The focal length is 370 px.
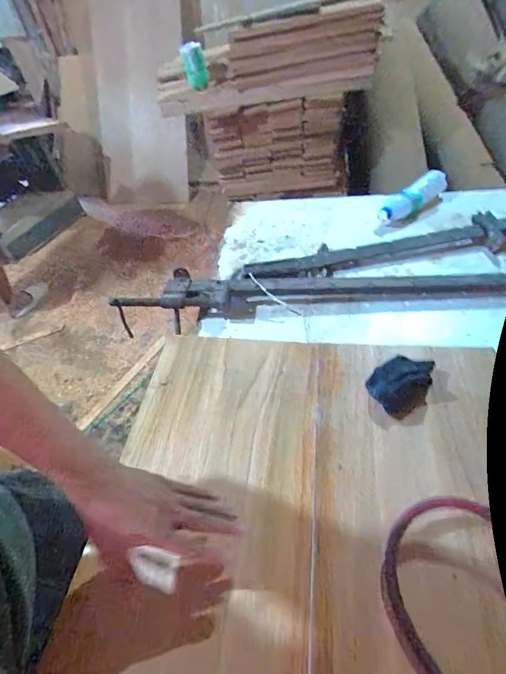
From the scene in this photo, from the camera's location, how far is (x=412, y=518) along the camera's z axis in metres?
0.44

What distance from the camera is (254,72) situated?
1.66 meters

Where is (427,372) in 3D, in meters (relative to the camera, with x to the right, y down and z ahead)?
(0.269, 0.055, 0.576)

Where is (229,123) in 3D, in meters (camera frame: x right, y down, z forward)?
(-0.113, -1.023, 1.792)

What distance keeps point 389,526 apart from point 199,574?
0.768 ft

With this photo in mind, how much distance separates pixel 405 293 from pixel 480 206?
17.18 inches

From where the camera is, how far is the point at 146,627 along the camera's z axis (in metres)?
0.42

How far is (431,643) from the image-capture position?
1.256 feet

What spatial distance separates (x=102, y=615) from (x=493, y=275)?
32.75 inches

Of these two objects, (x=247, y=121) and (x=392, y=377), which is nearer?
(x=392, y=377)

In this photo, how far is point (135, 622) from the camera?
1.380 feet

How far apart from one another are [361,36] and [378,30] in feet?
0.36

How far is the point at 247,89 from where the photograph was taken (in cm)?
172.8

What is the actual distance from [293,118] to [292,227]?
1.04 meters

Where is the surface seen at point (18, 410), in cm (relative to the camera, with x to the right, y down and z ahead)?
(-24.1, 7.5, 38.4)

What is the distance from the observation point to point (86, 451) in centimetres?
40.7

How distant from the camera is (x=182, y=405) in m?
0.63

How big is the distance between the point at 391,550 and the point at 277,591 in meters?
0.14

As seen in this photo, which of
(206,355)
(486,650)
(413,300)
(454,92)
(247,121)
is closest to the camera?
(486,650)

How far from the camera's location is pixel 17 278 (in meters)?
2.22

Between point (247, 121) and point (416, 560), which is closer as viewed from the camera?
point (416, 560)

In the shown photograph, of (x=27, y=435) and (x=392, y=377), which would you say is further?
(x=392, y=377)

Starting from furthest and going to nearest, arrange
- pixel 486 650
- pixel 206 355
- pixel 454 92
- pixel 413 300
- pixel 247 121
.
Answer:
pixel 454 92
pixel 247 121
pixel 413 300
pixel 206 355
pixel 486 650
